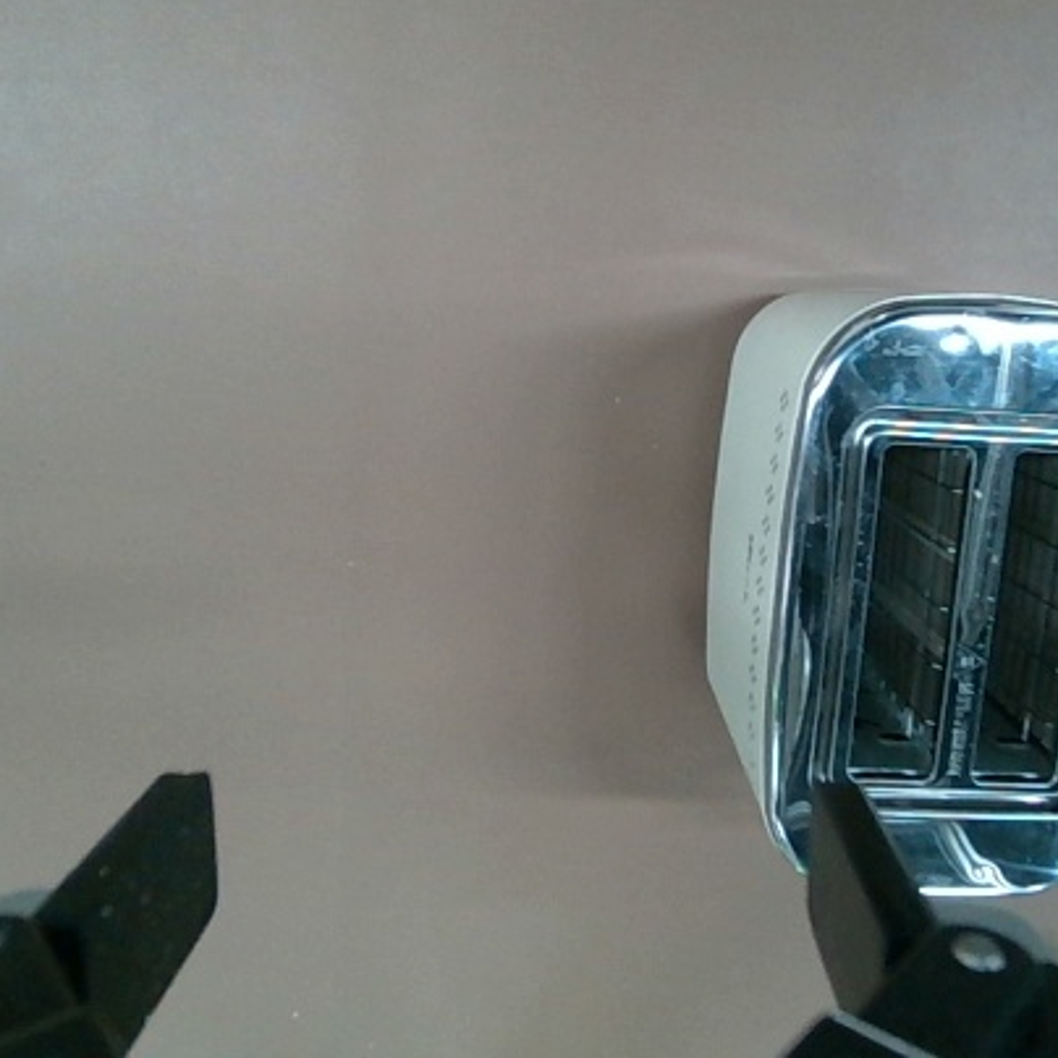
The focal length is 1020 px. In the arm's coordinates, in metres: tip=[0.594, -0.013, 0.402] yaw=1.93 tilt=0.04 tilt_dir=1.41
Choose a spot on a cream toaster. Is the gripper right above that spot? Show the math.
Cream toaster: at (949, 590)
Going straight down, the gripper lands at: (538, 444)
Offset right in the picture ≈ 0.169 m
Offset up in the picture ≈ -0.040 m
Picture right, in the arm's axes = (cos(yaw), sin(yaw)) = (cos(1.93), sin(1.93)) = (-0.352, 0.936)
Picture up, in the arm's axes = (-sin(yaw), cos(yaw)) = (-0.936, -0.352)
Move = offset right × picture right + offset up × picture up = 0.169 × (-0.352, 0.936) + (-0.040) × (-0.936, -0.352) = (-0.022, 0.172) m
Target = tip + move = (0.594, -0.013) + (-0.022, 0.172) = (0.572, 0.159) m
Distance to move = √((-0.022)² + 0.172²) = 0.173 m
Lined up (within 0.02 m)? 0.173 ≥ 0.02, so no
